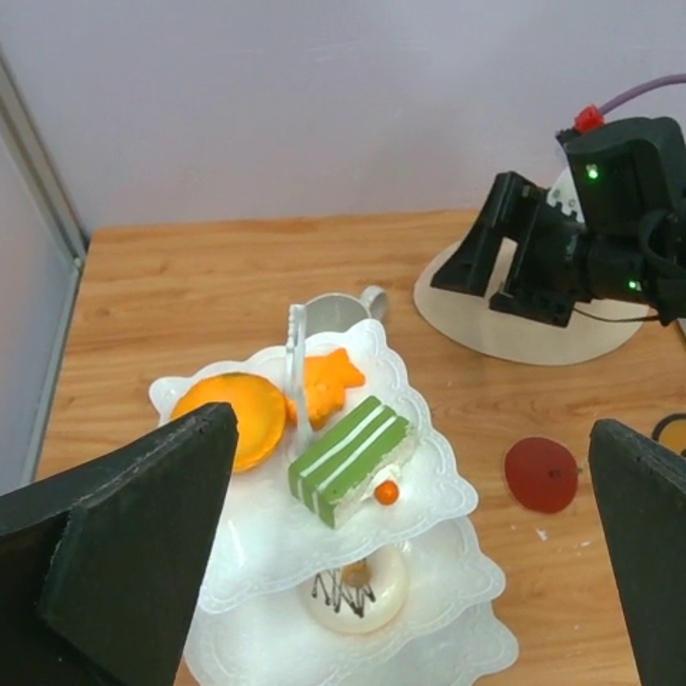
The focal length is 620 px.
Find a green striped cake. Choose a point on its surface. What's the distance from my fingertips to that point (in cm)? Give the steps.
Where the fingertips would meet: pixel (411, 426), depth ≈ 14.9 cm
Green striped cake: pixel (366, 443), depth ≈ 32.1 cm
Forward = object depth - fingertip depth = 32.1 - 14.9 = 17.2 cm
Right of the fingertips ≈ -2.4 cm
Down from the fingertips ≈ 3.0 cm
Straight-line distance = √(forward² + right² + down²) = √(17.2² + (-2.4)² + 3.0²) = 17.6 cm
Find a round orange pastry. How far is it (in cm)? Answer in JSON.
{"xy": [240, 389], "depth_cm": 33.7}
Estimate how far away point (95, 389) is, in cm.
66.0
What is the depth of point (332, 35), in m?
0.657
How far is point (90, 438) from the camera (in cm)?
62.5
